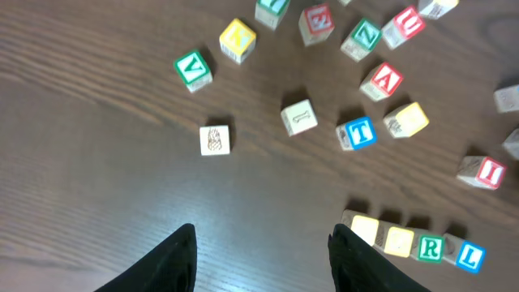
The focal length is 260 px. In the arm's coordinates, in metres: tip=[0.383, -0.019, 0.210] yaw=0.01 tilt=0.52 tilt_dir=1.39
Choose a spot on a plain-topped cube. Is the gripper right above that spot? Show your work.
Plain-topped cube: at (298, 116)
Where the gripper would land: (241, 184)
Gap right in the image ≈ 0.061 m
Gap up in the image ≈ 0.077 m
Image right, in the arm's axes = (cos(yaw), sin(yaw)) = (cos(0.01), sin(0.01)) = (1.000, 0.010)
Image up, in the arm's axes = (-sin(yaw), cos(yaw)) = (-0.010, 1.000)
Move = gap right × image right + gap up × image up = 0.061 × (1.000, 0.010) + 0.077 × (-0.010, 1.000) = (0.060, 0.078) m
New position = tip + move = (0.383, -0.019) + (0.060, 0.078) = (0.443, 0.059) m
Distance to move = √(0.060² + 0.078²) = 0.098 m
Lined up (within 0.02 m)? 0.098 ≥ 0.02, so no
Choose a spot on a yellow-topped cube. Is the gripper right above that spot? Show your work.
Yellow-topped cube: at (399, 240)
Where the gripper would land: (241, 184)
Gap right in the image ≈ 0.179 m
Gap up in the image ≈ -0.062 m
Image right, in the arm's axes = (cos(yaw), sin(yaw)) = (cos(0.01), sin(0.01)) = (1.000, 0.010)
Image up, in the arm's axes = (-sin(yaw), cos(yaw)) = (-0.010, 1.000)
Move = gap right × image right + gap up × image up = 0.179 × (1.000, 0.010) + (-0.062) × (-0.010, 1.000) = (0.180, -0.060) m
New position = tip + move = (0.383, -0.019) + (0.180, -0.060) = (0.563, -0.079) m
Distance to move = √(0.180² + (-0.060)²) = 0.190 m
Lined up (within 0.02 m)? 0.190 ≥ 0.02, so no
